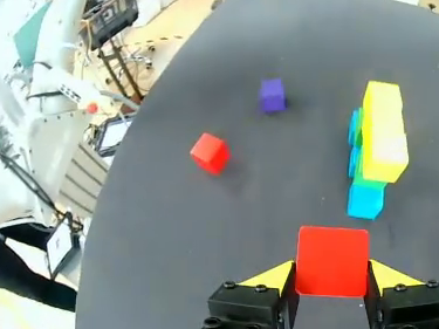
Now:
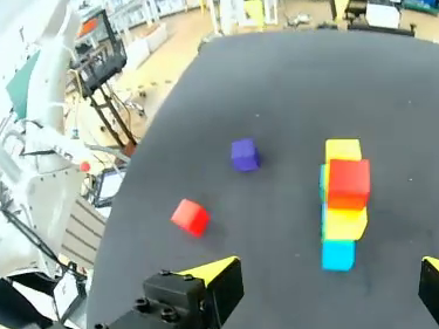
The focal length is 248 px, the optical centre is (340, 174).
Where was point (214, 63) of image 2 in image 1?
[240, 12]
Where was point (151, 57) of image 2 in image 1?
[162, 14]
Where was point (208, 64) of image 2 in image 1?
[234, 11]
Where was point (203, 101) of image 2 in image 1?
[227, 44]
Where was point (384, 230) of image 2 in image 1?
[410, 186]
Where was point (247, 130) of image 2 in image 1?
[276, 72]
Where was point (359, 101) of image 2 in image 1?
[388, 61]
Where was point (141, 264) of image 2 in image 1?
[147, 203]
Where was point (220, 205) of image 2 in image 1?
[242, 143]
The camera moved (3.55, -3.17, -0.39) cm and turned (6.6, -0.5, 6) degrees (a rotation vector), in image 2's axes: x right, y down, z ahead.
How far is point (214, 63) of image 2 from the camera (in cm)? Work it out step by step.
Match in image 1: (240, 12)
Lens distortion: too large to triangulate
Depth ≈ 47.9 cm
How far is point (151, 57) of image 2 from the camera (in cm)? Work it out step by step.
Match in image 1: (162, 14)
Lens distortion: too large to triangulate
Depth ≈ 205.3 cm
